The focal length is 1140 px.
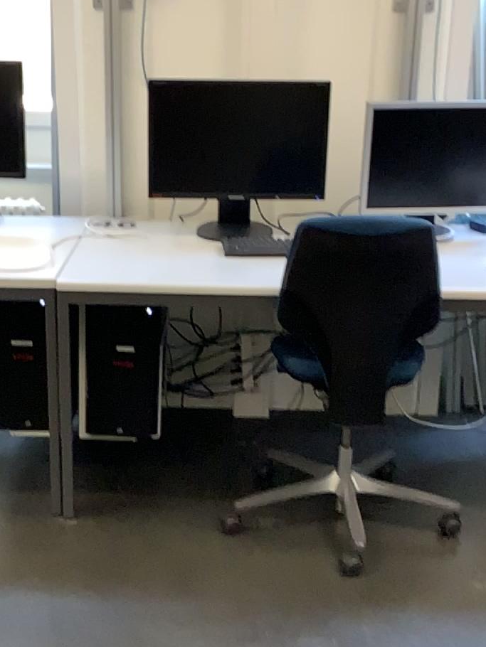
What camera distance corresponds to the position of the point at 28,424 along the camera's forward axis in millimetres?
3578

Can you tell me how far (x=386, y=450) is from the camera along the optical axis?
3.74 metres

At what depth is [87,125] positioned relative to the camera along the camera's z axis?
3.84 metres

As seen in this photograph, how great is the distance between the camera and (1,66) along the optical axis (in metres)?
3.57

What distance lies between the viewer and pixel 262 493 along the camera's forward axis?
3374 mm

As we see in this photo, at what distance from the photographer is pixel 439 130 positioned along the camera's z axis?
3567mm

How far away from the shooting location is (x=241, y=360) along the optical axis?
406 centimetres

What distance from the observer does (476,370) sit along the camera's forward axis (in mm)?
4178

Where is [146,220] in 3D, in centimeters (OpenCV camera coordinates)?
(-33, -34, 382)

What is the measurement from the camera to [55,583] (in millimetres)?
2945
